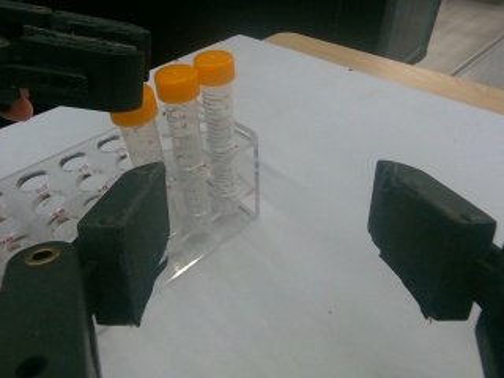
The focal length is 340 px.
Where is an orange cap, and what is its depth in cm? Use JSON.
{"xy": [177, 82], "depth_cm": 15.6}
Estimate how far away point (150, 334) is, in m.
0.192
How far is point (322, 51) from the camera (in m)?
0.522
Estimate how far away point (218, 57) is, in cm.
17.2
